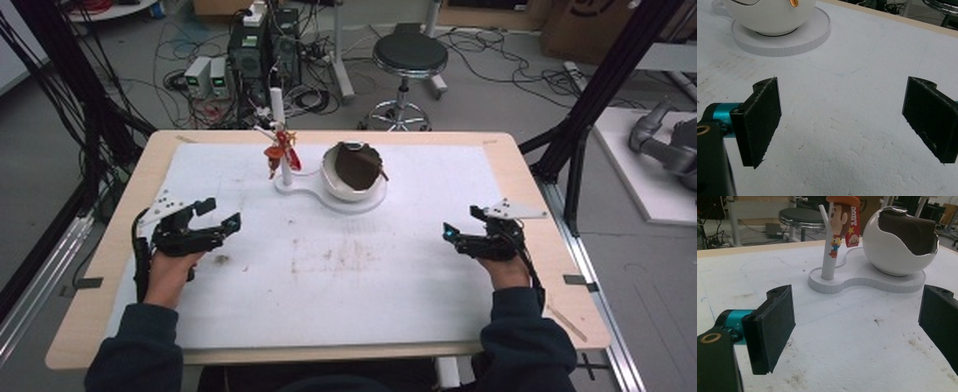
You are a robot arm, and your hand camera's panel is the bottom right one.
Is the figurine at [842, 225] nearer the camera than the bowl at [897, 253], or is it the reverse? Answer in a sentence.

Between the figurine at [842, 225] and the bowl at [897, 253], the one closer to the camera is the figurine.

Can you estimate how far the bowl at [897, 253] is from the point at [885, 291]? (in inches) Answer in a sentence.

The point at [885, 291] and the bowl at [897, 253] are 2.6 inches apart.

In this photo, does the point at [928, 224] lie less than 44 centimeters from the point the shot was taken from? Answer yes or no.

yes

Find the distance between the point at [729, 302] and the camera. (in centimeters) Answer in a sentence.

The point at [729, 302] sits 22.9 centimeters from the camera.

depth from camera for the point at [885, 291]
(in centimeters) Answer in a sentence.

The range from the camera to the point at [885, 291] is 30.1 centimeters.

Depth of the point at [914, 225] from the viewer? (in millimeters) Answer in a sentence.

From where the picture was taken, the point at [914, 225] is about 295 millimeters away.

